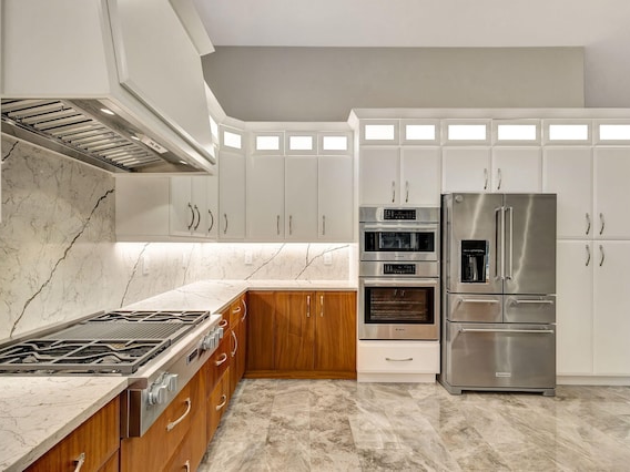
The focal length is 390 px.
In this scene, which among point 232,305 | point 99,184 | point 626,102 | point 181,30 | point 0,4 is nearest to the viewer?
point 0,4

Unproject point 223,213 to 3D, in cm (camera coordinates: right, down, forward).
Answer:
(-93, -23, 396)

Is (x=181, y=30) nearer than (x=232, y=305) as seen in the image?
Yes

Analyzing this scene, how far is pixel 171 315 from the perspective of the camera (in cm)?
221

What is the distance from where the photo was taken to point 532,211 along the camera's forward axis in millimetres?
3548

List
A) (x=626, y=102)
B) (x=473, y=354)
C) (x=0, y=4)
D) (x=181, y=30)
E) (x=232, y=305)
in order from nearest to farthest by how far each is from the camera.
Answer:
(x=0, y=4)
(x=181, y=30)
(x=232, y=305)
(x=473, y=354)
(x=626, y=102)

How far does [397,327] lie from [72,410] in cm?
308

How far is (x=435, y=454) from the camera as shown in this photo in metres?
2.51

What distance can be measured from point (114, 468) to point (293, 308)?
105 inches

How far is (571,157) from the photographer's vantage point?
373cm

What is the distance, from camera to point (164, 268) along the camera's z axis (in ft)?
10.6

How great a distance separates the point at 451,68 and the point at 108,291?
4.14 m

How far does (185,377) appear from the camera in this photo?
5.51 ft

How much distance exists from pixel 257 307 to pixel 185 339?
2.04m

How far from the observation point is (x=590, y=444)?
2.66 metres

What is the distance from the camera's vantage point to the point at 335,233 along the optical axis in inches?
160

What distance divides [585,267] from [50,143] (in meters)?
4.24

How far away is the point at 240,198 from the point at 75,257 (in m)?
2.09

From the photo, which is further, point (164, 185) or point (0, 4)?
point (164, 185)

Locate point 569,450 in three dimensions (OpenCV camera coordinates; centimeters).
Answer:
(165, 139, 259)

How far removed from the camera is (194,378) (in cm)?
193

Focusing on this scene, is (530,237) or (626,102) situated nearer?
(530,237)

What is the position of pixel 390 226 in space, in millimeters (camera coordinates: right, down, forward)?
(705, -88, 3683)
